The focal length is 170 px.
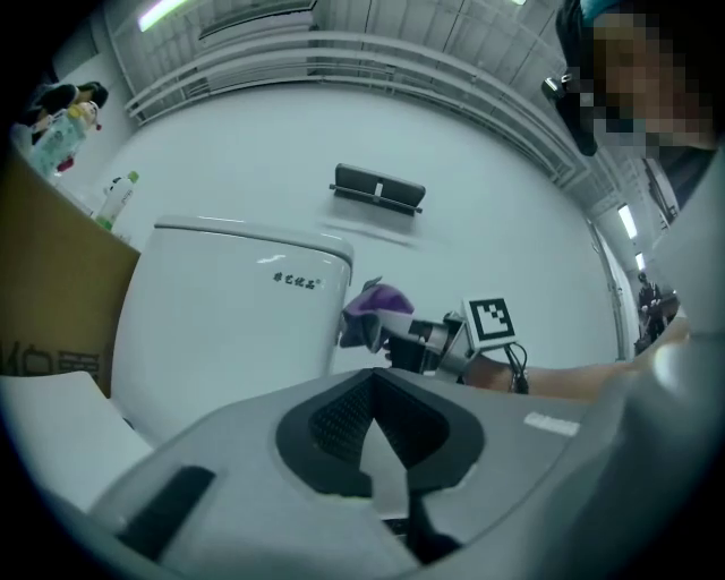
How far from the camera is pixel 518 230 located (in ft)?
2.203

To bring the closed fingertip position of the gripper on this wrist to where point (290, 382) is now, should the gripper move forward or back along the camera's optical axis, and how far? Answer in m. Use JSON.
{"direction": "forward", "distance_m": 0.031}

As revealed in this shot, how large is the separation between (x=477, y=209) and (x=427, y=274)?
0.454 metres

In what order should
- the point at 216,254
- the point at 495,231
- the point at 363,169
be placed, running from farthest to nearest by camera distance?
the point at 495,231, the point at 363,169, the point at 216,254

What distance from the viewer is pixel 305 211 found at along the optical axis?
1.644 feet

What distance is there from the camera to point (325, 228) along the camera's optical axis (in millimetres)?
493

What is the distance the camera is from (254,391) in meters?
0.131

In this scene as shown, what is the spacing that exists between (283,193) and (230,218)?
0.653 ft

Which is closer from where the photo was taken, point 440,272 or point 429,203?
point 440,272

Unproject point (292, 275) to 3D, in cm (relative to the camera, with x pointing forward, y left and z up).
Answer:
(17.2, 8.1, 0.8)

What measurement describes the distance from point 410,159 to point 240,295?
855mm

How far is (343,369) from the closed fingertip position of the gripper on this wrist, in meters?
0.317

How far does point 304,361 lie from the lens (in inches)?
5.89

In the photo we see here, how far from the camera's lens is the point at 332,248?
0.626ft

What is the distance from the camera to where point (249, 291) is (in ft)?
0.521

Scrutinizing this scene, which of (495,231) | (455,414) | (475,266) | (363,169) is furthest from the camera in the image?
(495,231)

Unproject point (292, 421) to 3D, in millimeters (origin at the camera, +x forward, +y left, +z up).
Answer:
(52, 29, -53)

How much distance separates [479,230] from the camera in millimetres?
606

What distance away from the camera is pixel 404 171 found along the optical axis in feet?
2.098

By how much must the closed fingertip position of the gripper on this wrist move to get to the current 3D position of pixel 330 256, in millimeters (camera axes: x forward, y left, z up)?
(77, 51, 84)

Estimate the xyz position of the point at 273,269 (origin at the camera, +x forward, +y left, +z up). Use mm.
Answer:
(170, 103, 16)

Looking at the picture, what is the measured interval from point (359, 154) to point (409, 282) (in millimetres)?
595

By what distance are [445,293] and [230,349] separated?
512mm

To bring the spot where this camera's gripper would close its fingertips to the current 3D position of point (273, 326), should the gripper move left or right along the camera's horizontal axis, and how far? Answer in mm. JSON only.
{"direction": "left", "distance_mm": 102}

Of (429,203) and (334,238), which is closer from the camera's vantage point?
(334,238)

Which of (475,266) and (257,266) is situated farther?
(475,266)

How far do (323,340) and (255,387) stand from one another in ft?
0.275
